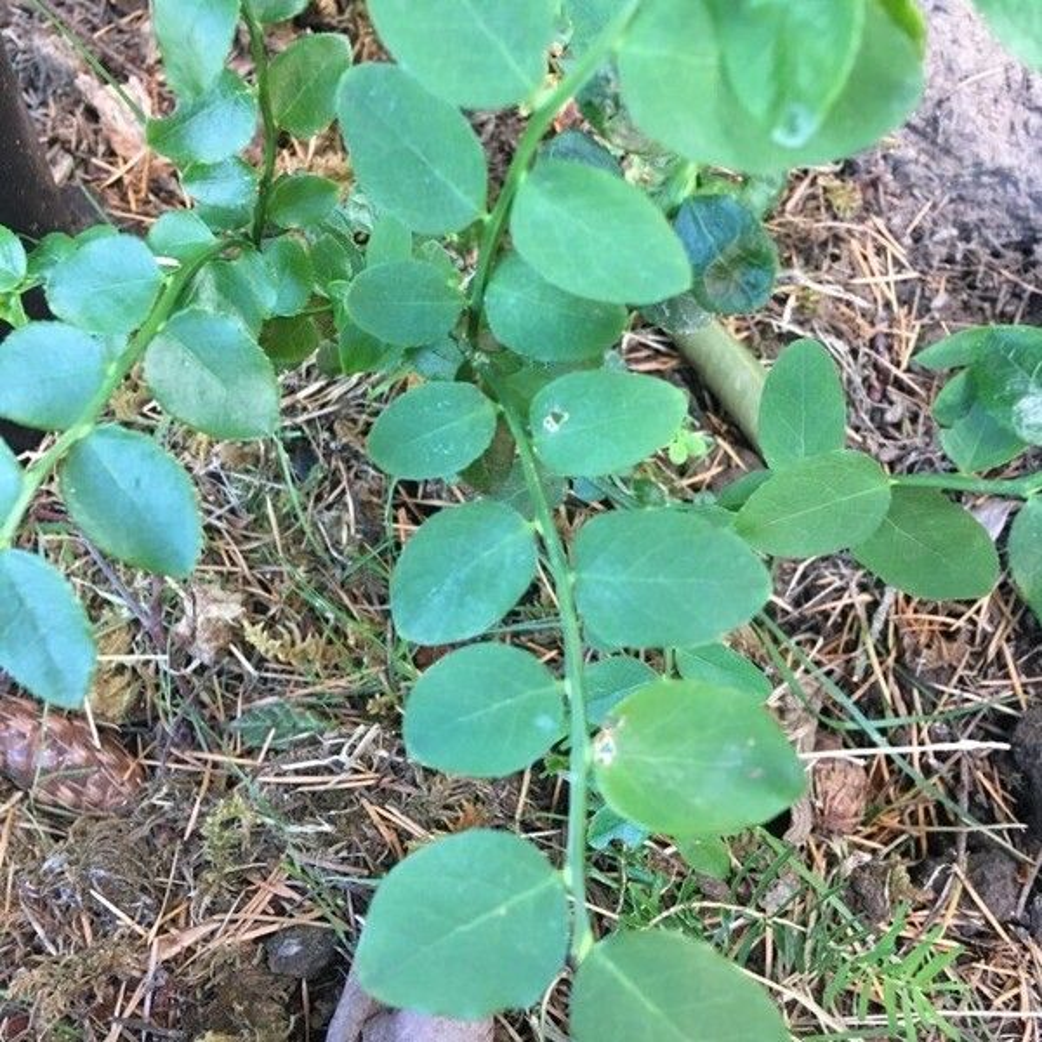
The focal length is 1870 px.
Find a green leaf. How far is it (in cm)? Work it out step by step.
Pixel: (695, 761)
Opposite edges: (594, 745), (803, 777)
Apparent size = √((803 - 594)² + (777 - 745)²) = 211 px
True size ≈ 2.6 cm
Depth = focal length × true size / apparent size = 1870 × 2.6 / 211 = 23.0 cm
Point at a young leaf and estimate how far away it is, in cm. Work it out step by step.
Pixel: (466, 928)
Opposite edges: (358, 975), (563, 884)
Apparent size = √((563 - 358)² + (975 - 884)²) = 224 px
True size ≈ 2.8 cm
Depth = focal length × true size / apparent size = 1870 × 2.8 / 224 = 23.4 cm
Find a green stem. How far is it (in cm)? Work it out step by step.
Pixel: (572, 688)
Opposite edges: (504, 407), (593, 943)
Apparent size = √((593 - 504)² + (943 - 407)²) = 543 px
True size ≈ 7.2 cm
Depth = focal length × true size / apparent size = 1870 × 7.2 / 543 = 24.8 cm
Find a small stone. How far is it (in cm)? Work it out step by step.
Pixel: (301, 950)
Opposite edges: (268, 956), (336, 945)
Apparent size = √((336 - 268)² + (956 - 945)²) = 69 px
True size ≈ 1.5 cm
Depth = focal length × true size / apparent size = 1870 × 1.5 / 69 = 40.7 cm
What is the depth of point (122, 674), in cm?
44.1
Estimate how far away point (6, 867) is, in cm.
41.8
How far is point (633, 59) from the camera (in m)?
0.221
